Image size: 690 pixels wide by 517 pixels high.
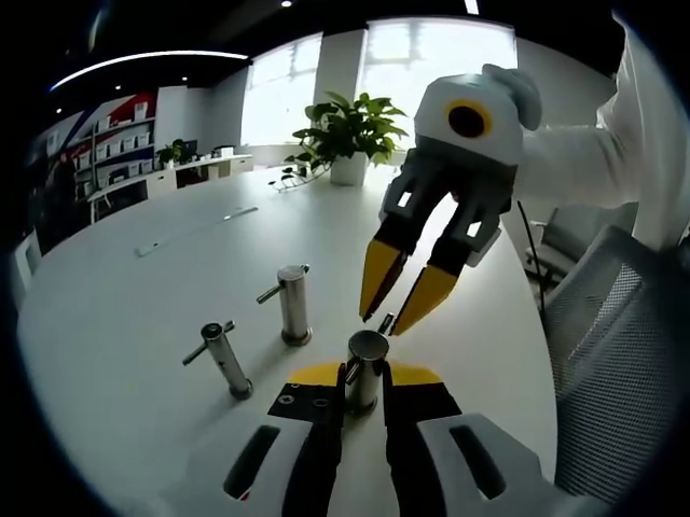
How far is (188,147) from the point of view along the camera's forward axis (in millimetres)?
2411

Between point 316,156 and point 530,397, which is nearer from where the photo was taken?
point 530,397

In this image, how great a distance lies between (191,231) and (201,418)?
37.3 centimetres

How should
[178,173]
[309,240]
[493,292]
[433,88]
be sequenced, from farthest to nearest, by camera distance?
[178,173] → [309,240] → [493,292] → [433,88]

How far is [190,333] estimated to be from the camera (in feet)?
0.53

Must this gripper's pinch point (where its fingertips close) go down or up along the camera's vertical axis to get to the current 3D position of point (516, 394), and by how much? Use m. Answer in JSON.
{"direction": "down", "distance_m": 0.055}

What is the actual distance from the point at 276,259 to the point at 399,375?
249 mm

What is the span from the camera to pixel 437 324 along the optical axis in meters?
0.22

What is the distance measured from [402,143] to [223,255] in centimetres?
240.2

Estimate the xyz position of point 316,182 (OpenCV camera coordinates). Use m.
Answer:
(-0.160, -0.300, 0.805)

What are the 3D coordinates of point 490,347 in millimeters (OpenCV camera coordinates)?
(129, 83, 188)

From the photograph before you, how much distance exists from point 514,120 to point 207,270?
0.34 m

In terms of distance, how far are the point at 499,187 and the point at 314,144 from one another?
72.4 centimetres

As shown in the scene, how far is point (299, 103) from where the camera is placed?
260.2 centimetres

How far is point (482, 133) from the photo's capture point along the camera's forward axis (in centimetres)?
10.6

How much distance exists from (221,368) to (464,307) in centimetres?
24.4

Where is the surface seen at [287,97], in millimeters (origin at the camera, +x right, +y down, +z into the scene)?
(-1077, -2479, 2634)

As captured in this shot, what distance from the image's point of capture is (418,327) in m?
0.21

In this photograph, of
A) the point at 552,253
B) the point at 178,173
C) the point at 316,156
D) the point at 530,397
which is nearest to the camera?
the point at 530,397

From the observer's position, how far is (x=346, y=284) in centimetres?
26.2

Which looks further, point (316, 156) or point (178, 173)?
point (178, 173)

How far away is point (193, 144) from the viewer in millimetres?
2499

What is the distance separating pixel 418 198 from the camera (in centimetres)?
14.6

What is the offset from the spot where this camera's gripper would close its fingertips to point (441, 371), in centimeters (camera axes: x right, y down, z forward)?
(6.4, 3.1, 5.0)

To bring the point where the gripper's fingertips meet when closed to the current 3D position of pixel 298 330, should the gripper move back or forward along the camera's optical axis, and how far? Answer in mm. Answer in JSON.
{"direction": "forward", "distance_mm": 56}

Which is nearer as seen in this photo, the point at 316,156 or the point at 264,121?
the point at 316,156

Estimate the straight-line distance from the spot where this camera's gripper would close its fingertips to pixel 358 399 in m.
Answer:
0.03
